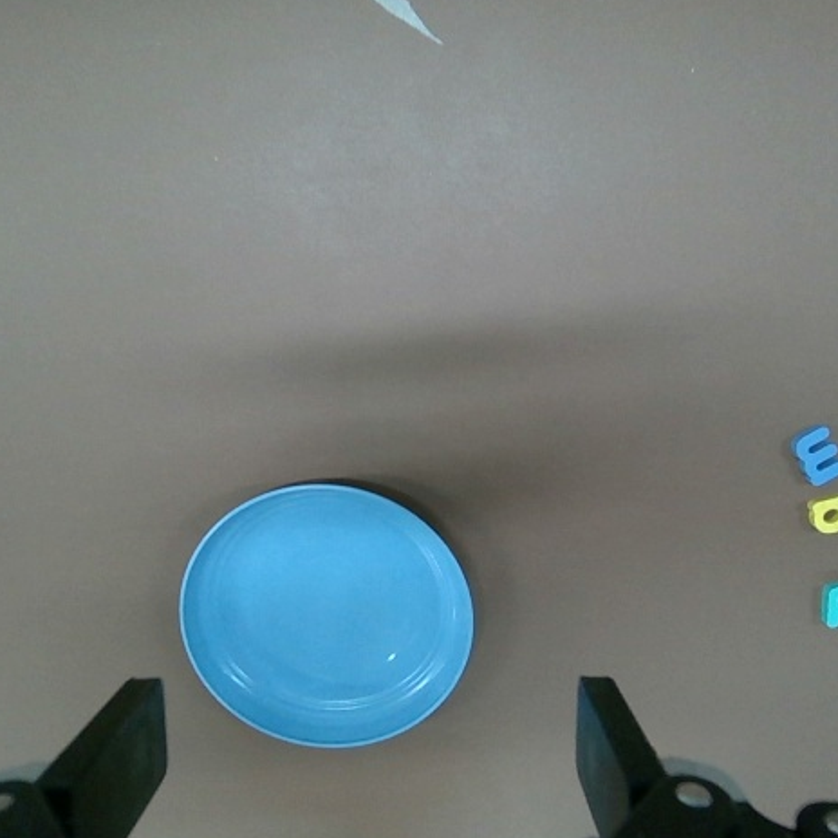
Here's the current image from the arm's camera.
How far ahead of the fingertips is the blue plate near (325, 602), measured along the gripper's pointing direction?
Answer:
12.5 in
How far left or right should I steer the arm to line up with the blue plate?
Answer:
left 2.1 in
